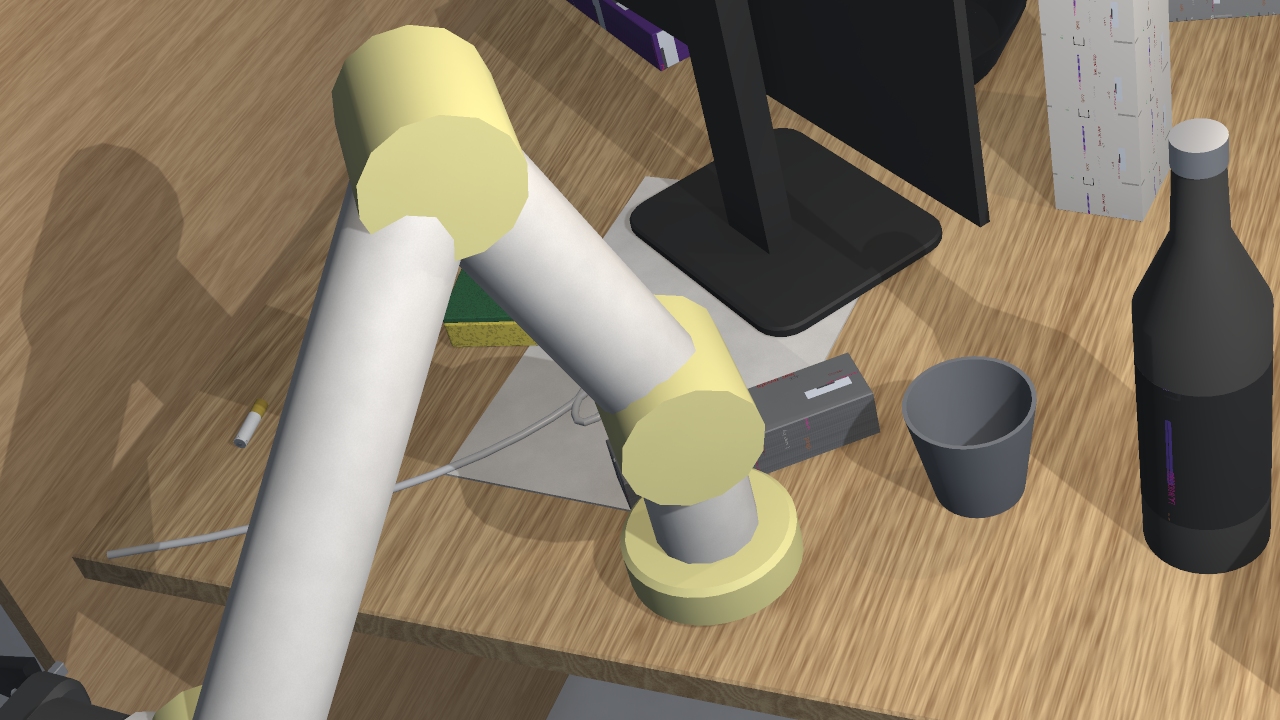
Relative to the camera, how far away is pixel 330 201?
175.1 cm

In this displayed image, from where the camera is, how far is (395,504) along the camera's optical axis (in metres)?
1.327

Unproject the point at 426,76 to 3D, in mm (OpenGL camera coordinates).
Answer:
(-108, 143, -937)

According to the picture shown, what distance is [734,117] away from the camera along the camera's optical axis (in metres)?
1.352

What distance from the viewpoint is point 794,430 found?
4.097ft

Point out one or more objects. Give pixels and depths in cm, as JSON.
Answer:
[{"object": "monitor", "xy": [831, 206], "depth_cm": 145.5}, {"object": "cup", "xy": [968, 418], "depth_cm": 122.4}]

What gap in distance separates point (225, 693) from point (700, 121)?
802 millimetres

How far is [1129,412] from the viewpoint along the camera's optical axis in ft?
4.070

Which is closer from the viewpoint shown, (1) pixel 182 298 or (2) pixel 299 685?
(2) pixel 299 685

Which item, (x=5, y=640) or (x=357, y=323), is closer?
(x=357, y=323)

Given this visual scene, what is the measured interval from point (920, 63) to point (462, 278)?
0.453 metres

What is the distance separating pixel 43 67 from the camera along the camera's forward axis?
1.393 m

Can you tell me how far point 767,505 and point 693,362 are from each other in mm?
156

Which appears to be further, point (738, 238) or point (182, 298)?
point (182, 298)

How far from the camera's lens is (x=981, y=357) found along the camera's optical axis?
119.8cm

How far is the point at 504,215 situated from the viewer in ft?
3.127

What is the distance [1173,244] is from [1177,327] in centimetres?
4.6

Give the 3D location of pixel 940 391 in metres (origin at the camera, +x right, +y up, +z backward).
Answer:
(0.196, -0.021, -1.209)
